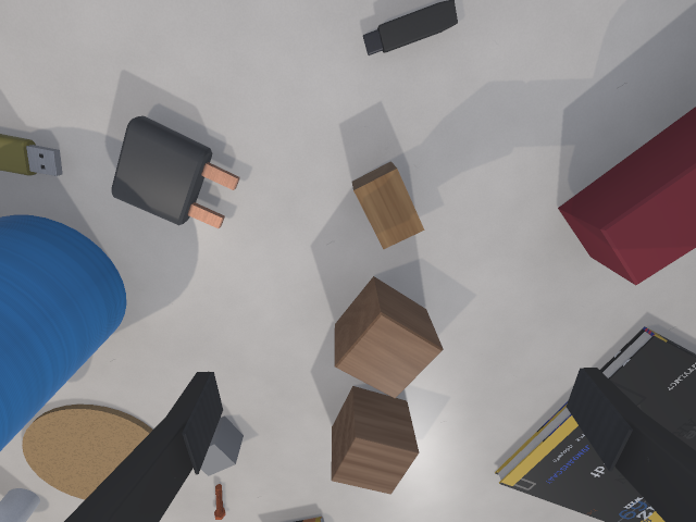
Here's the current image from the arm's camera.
> What's the distance to the plug at pixel x=411, y=27 from the camera position? Roughly is fine.
15 centimeters.
> So how far away from us is the block at pixel x=385, y=338 in this picture? Roughly is fine.
About 18 centimeters from the camera.
> What distance is the charger at pixel x=166, y=173 from the camera at? Roughly is fine.
Somewhere near 16 centimeters.
> How far does the point at x=149, y=291 lie from the point of view of this shot? Roughly is fine.
21 centimeters from the camera.
> How far is the USB stick at pixel x=28, y=157 from me, looking through this camera? Roughly is fine.
Roughly 17 centimeters.
> Need the camera-distance difference: the point at x=134, y=427 minus the point at x=158, y=257. Roughly is fine.
5 centimeters.
